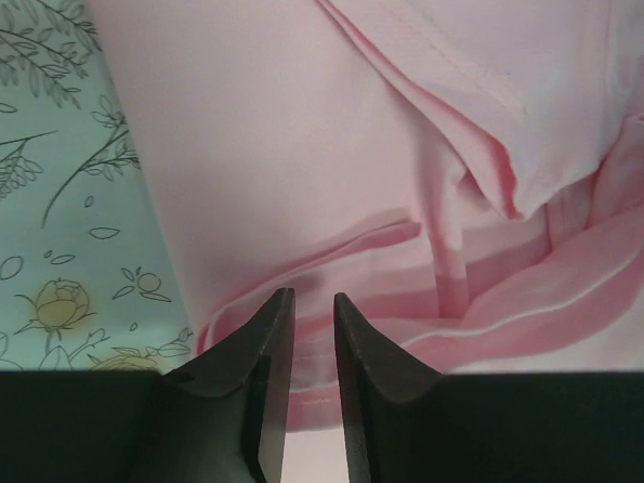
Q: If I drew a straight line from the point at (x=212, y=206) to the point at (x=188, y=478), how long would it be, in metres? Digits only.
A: 0.116
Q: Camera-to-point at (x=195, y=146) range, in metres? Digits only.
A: 0.139
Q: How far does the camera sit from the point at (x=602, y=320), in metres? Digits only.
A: 0.163
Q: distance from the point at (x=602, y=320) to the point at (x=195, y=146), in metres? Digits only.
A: 0.163
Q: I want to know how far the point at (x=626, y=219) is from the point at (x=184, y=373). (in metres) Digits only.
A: 0.195
